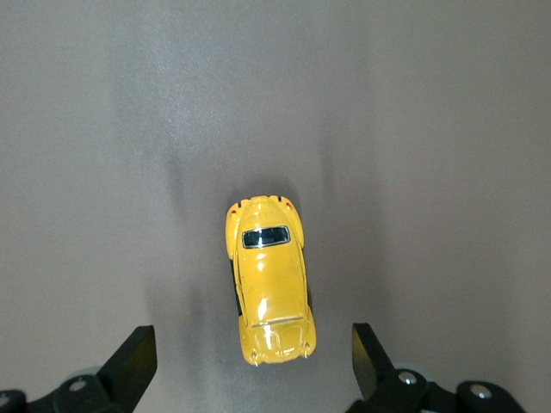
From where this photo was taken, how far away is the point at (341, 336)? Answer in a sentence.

The point at (341, 336) lies at roughly 0.232 m from the camera.

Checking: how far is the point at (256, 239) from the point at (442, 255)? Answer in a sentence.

The point at (256, 239) and the point at (442, 255) sit about 0.137 m from each other.

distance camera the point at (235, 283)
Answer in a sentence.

The scene depth at the point at (235, 283) is 0.208 m.

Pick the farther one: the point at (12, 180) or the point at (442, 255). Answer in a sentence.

Of the point at (12, 180) and the point at (442, 255), the more remote from the camera is the point at (442, 255).

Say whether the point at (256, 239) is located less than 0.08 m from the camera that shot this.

No

